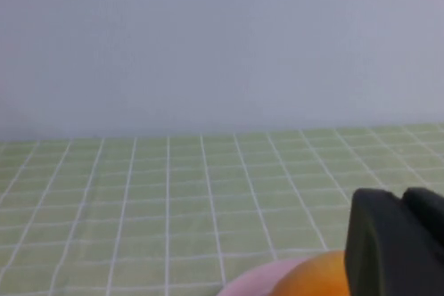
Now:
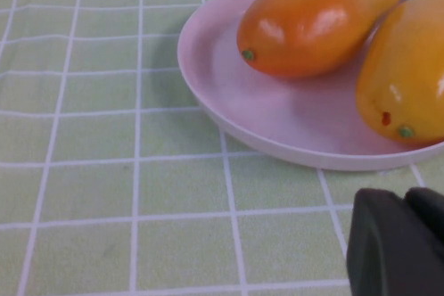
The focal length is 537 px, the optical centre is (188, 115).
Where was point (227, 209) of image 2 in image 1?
out of view
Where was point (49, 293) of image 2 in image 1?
out of view
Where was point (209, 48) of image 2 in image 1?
out of view
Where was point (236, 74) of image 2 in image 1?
out of view
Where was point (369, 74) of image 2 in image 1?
out of view
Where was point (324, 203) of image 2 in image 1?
out of view
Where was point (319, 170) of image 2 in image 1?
out of view
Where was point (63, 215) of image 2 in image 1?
out of view
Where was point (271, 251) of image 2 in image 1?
out of view
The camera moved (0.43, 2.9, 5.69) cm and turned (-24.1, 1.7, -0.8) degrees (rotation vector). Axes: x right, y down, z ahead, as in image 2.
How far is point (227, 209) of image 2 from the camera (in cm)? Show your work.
Match in image 1: out of view, so can't triangulate
Estimated depth ≈ 26.4 cm
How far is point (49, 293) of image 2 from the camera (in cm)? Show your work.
Match in image 1: out of view, so can't triangulate
Estimated depth ≈ 23.5 cm
